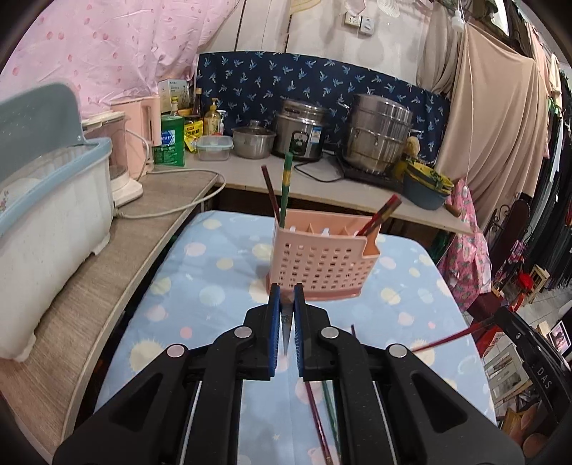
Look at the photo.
Work out which of the point at column 351, row 233 and the point at column 447, row 171 is closer to the camera.
the point at column 351, row 233

depth from camera for the spotted tablecloth at column 200, row 282
[meters]
0.376m

Does the point at column 135, row 199 or the point at column 201, row 327 sit farther from the camera?
the point at column 135, row 199

Looking at this photo, what's the depth of the red chopstick at column 450, row 338 (meters)?
0.323m

Please tell me the depth of the point at column 344, row 155 as seen from the camera. [meters]
0.903m

Quick one: depth of the point at column 130, row 91 (meters)?
0.514m

